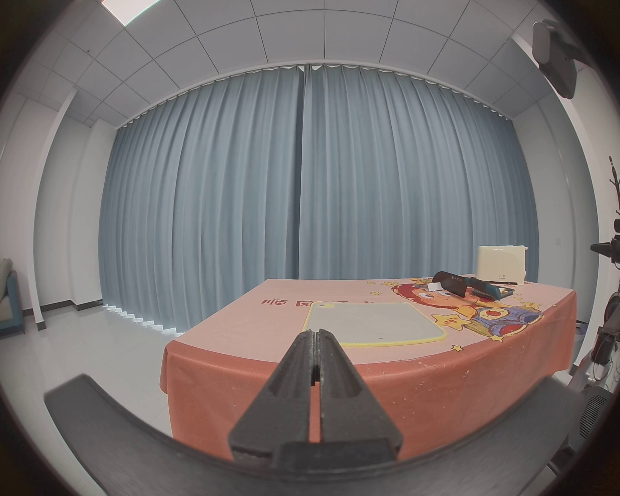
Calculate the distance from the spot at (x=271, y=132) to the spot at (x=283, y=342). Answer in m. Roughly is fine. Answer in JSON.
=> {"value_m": 1.6}
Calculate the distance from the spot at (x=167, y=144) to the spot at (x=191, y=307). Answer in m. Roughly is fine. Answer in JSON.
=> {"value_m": 1.8}
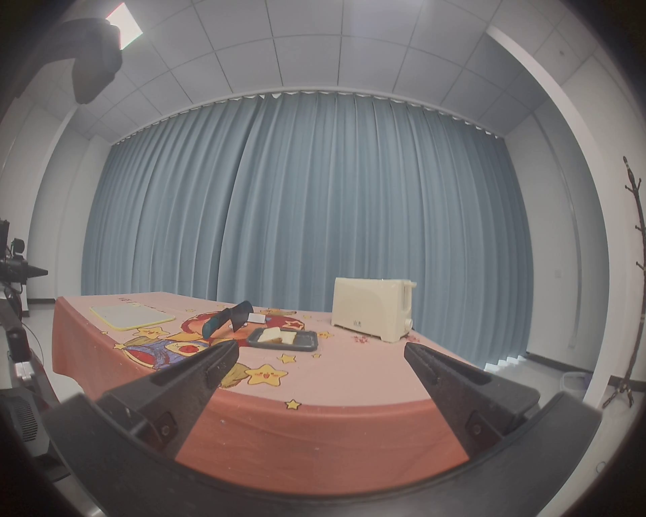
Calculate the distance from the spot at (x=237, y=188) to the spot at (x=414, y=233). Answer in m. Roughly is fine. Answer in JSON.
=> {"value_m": 1.5}
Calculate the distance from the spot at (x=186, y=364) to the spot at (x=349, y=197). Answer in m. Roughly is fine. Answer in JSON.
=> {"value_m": 1.4}
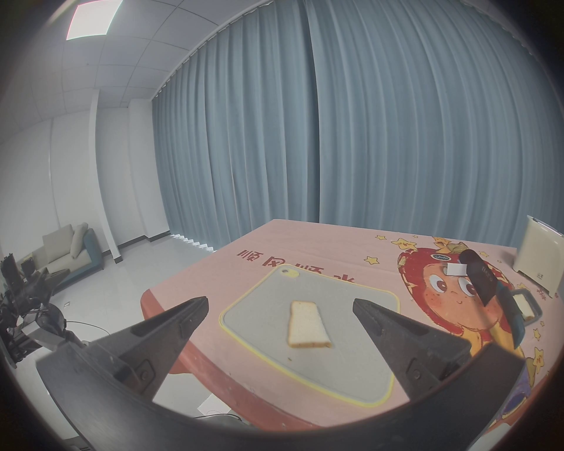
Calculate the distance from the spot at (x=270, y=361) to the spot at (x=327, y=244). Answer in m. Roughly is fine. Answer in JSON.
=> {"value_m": 0.3}
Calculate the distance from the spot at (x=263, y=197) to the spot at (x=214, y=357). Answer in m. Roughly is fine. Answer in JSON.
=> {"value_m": 1.3}
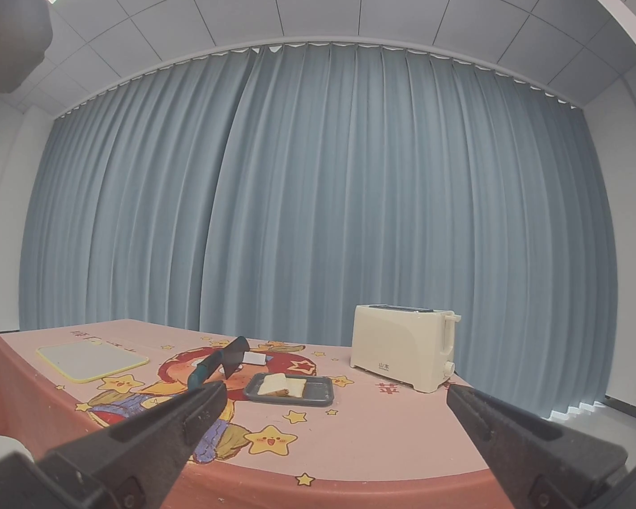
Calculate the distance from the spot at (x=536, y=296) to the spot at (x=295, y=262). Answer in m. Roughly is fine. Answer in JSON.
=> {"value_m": 1.6}
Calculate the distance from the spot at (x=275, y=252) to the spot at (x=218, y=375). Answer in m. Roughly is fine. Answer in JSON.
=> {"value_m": 0.9}
